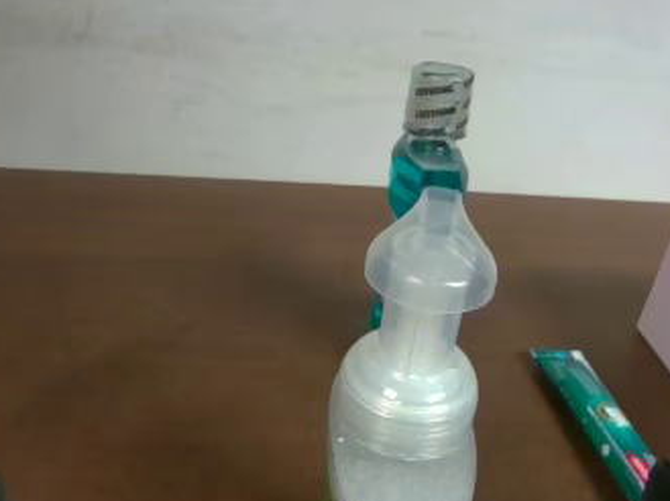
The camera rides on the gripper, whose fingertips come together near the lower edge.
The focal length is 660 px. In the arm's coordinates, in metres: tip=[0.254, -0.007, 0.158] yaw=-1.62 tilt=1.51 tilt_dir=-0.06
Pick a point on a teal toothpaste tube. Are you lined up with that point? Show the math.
Teal toothpaste tube: pixel (609, 432)
Where the gripper would land if lowered straight down: below the picture
Error right in the picture ≈ 0.160 m
Error up in the picture ≈ 0.190 m
Picture right, in the arm's axes = (cos(yaw), sin(yaw)) = (cos(-1.62), sin(-1.62)) = (-0.049, -0.999)
Picture up, in the arm's axes = (-sin(yaw), cos(yaw)) = (0.999, -0.049)
Move = error right · picture right + error up · picture up = 0.160 · (-0.049, -0.999) + 0.190 · (0.999, -0.049) = (0.182, -0.169) m
Goal = tip + move = (0.254, -0.007) + (0.182, -0.169) = (0.436, -0.176) m
Distance to move = √(0.182² + (-0.169)²) = 0.248 m
Lined up (within 0.02 m)? 0.248 ≥ 0.02, so no
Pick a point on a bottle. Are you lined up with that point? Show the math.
Bottle: pixel (402, 444)
Where the gripper would land if lowered straight down: below the picture
Error right in the picture ≈ 0.026 m
Error up in the picture ≈ 0.070 m
Picture right, in the arm's axes = (cos(yaw), sin(yaw)) = (cos(-1.62), sin(-1.62)) = (-0.049, -0.999)
Picture up, in the arm's axes = (-sin(yaw), cos(yaw)) = (0.999, -0.049)
Move = error right · picture right + error up · picture up = 0.026 · (-0.049, -0.999) + 0.070 · (0.999, -0.049) = (0.069, -0.029) m
Goal = tip + move = (0.254, -0.007) + (0.069, -0.029) = (0.323, -0.036) m
Distance to move = √(0.069² + (-0.029)²) = 0.075 m
Lined up (within 0.02 m)? 0.075 ≥ 0.02, so no
